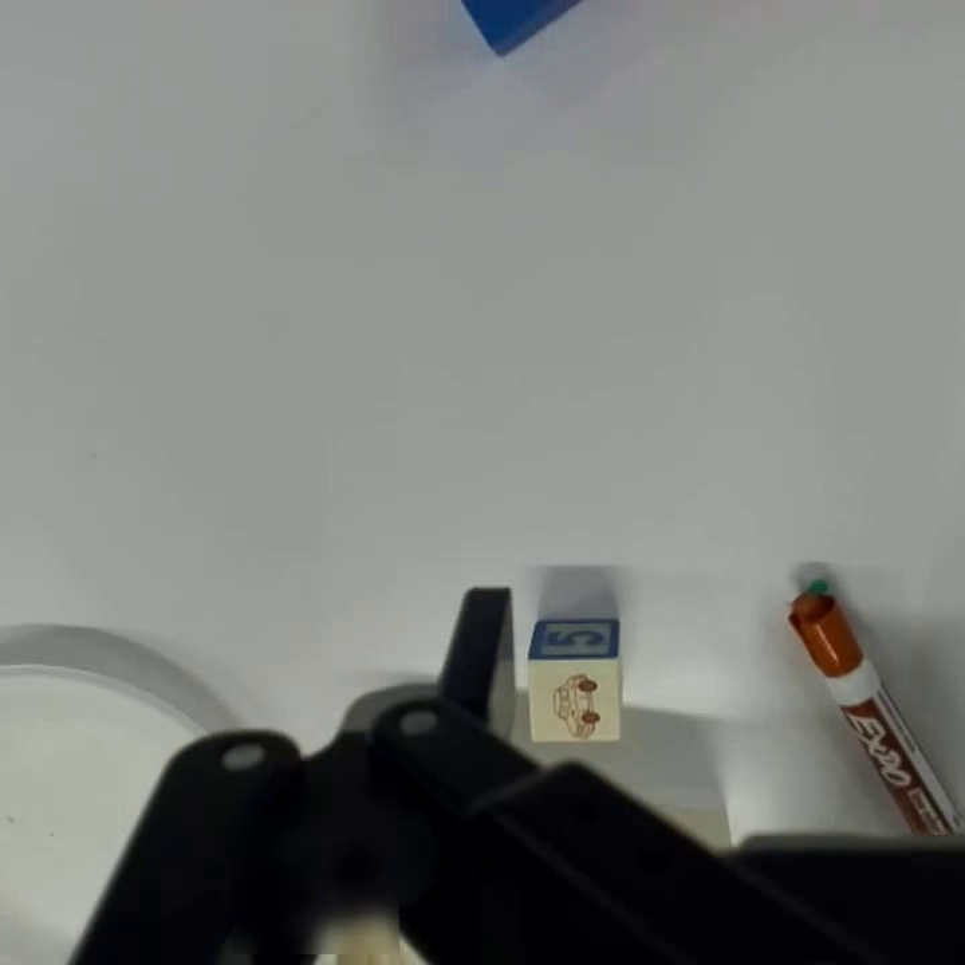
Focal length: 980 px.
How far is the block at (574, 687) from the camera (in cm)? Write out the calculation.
True size ≈ 4.0 cm
Opposite edges: (574, 619), (574, 741)
Size in the image = 741 - 619 = 122 px
Distance = focal length · true size / size in the image = 980 · 4.0 / 122 = 32.1 cm
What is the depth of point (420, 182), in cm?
30.2
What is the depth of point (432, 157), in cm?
29.9
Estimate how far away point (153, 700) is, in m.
0.344
